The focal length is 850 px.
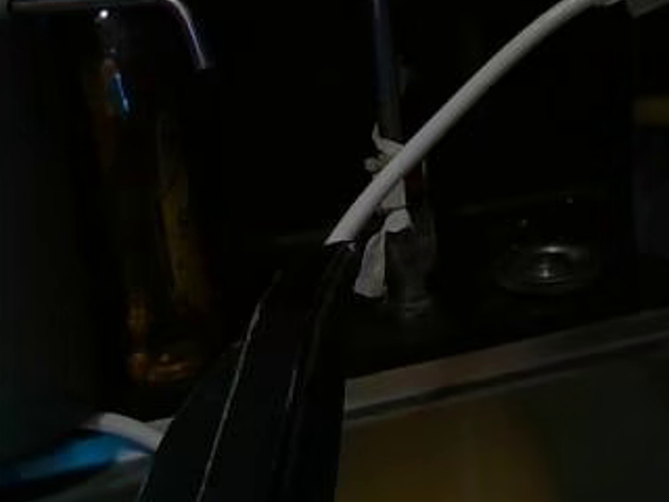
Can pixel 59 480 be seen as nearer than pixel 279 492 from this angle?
No

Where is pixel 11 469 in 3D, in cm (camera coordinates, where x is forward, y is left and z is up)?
(51.1, 17.5, -11.7)

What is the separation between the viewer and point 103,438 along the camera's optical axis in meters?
0.531

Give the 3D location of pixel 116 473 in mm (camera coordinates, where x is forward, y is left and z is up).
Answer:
(514, 120, -123)

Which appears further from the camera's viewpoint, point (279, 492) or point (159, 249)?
point (159, 249)

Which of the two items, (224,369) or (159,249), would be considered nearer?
(224,369)

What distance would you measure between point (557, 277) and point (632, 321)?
65 mm

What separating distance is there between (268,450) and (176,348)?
0.499 meters

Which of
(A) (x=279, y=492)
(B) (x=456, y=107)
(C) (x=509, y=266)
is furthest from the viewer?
(C) (x=509, y=266)

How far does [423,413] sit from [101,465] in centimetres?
18.8

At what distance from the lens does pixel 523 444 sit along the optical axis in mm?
546

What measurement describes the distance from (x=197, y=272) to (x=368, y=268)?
0.109 metres

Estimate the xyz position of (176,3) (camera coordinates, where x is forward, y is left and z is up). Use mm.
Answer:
(389, 72, 115)

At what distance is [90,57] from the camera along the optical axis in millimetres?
496

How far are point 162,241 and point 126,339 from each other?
68 millimetres

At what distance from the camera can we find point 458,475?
545 mm

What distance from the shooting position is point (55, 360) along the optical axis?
1.620ft

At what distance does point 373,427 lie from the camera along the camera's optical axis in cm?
53.4

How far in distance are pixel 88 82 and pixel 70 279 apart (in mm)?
111

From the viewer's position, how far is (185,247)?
1.780 feet

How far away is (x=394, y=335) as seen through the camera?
1.900ft

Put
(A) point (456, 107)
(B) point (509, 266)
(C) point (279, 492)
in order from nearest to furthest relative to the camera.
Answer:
1. (C) point (279, 492)
2. (A) point (456, 107)
3. (B) point (509, 266)

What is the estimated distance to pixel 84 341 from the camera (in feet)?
1.682
